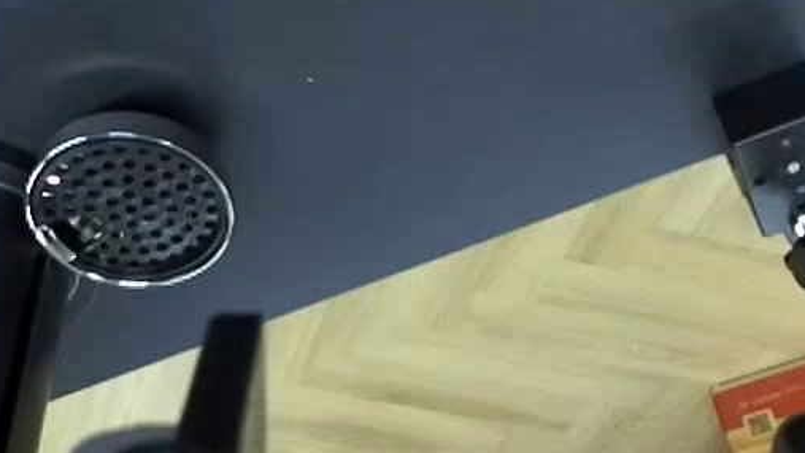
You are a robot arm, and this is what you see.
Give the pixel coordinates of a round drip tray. x=130, y=201
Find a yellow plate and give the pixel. I don't see the yellow plate anywhere in the frame.
